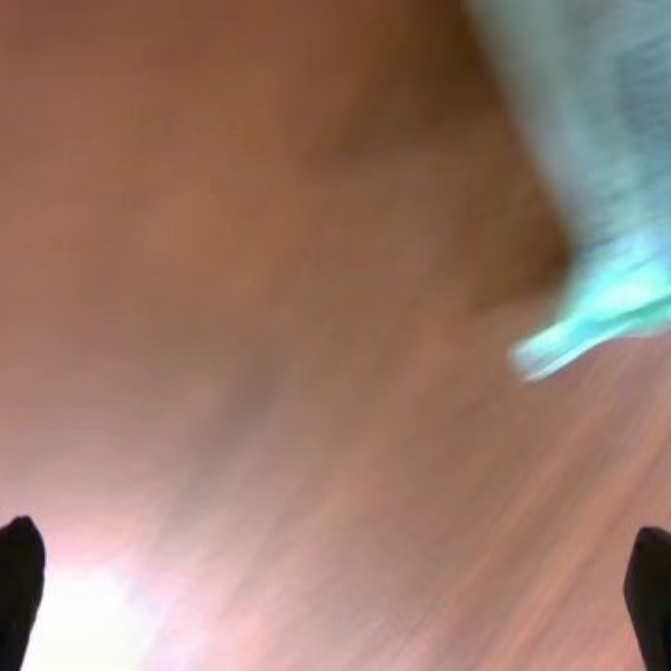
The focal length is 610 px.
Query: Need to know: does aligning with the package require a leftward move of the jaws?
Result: no
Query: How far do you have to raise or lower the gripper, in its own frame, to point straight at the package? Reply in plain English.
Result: 2.5 in up relative to the gripper axis.
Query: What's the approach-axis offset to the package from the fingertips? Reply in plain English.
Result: Approx. 4.1 in.
